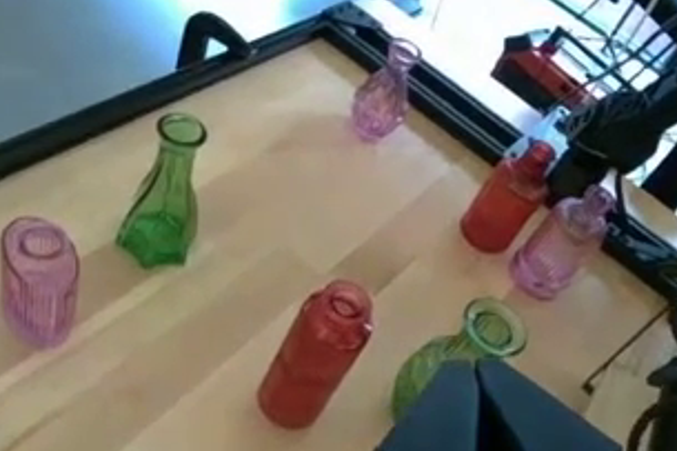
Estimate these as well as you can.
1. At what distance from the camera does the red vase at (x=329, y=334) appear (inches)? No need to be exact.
It's roughly 19 in from the lens.
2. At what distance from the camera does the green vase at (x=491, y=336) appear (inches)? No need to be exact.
It's roughly 21 in from the lens.
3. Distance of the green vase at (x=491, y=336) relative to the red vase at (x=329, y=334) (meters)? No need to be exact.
About 0.12 m.
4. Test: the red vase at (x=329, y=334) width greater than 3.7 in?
no
